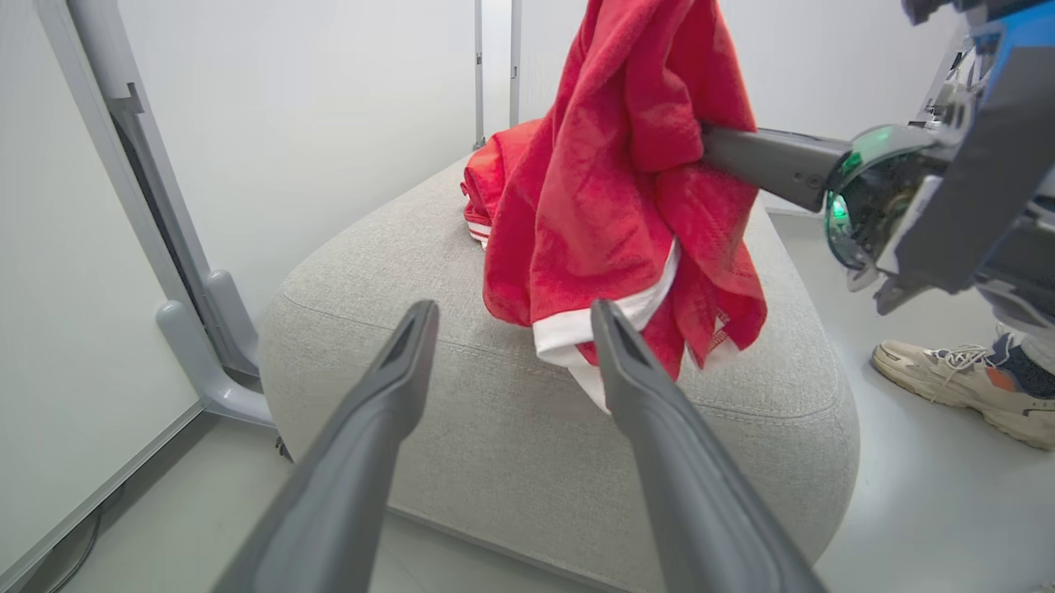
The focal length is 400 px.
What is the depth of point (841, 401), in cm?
28.7
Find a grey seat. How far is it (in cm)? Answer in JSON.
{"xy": [494, 395], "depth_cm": 30.8}
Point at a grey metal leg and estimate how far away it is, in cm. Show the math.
Pixel: (189, 329)
Endpoints: (156, 312), (251, 422)
Apparent size = sqrt((251 - 156)^2 + (422 - 312)^2) = 145 px
Physical size ≈ 19.6 cm
Depth = focal length * physical size / apparent size = 400 * 19.6 / 145 = 54.1 cm
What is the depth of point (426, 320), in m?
0.094
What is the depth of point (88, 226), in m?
0.414
